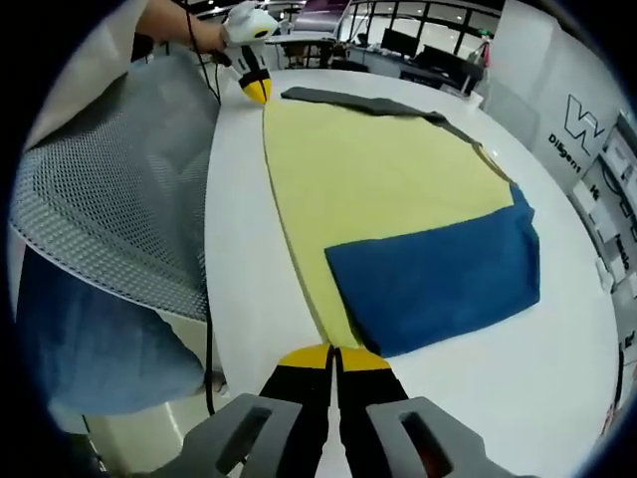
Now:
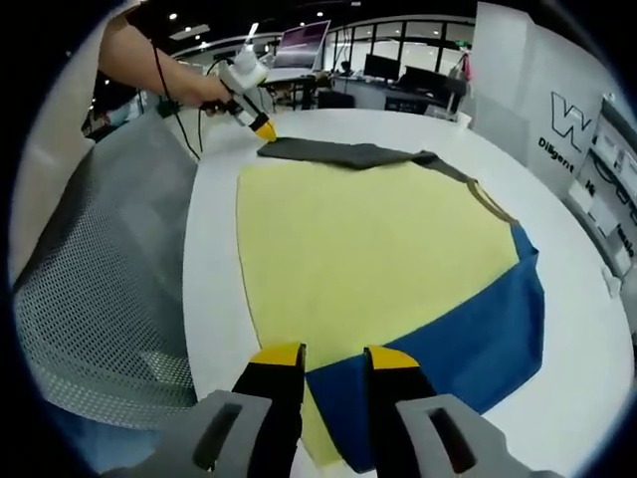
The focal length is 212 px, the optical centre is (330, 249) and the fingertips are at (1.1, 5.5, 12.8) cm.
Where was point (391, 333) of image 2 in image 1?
[396, 231]
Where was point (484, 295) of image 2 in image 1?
[480, 221]
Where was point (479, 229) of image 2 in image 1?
[479, 177]
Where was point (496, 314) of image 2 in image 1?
[491, 240]
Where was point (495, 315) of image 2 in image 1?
[490, 240]
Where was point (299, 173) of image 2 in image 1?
[320, 113]
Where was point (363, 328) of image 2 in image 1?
[373, 225]
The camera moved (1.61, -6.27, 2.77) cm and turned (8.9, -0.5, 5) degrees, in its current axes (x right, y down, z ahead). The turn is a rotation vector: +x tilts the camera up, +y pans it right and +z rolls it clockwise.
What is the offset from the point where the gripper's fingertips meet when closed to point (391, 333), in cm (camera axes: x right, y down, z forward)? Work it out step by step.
Same point in image 1: (396, 231)
Lens distortion: too large to triangulate
Depth by eye ≈ 15.8 cm
Right of the camera ≈ 5.0 cm
Down from the camera ≈ 6.8 cm
Offset = (right, down, depth) - fingertips = (5.0, 6.8, 15.8) - (1.1, 5.5, 12.8) = (3.9, 1.3, 3.0) cm
Would closing now pinch that exact spot? no
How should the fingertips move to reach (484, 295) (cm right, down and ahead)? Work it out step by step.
Same point in image 1: (480, 221)
Lens distortion: too large to triangulate
Depth by eye ≈ 17.3 cm
Right of the camera ≈ 15.8 cm
Down from the camera ≈ 4.7 cm
Offset = (right, down, depth) - fingertips = (15.8, 4.7, 17.3) - (1.1, 5.5, 12.8) = (14.7, -0.8, 4.5) cm
Would closing now pinch that exact spot? no
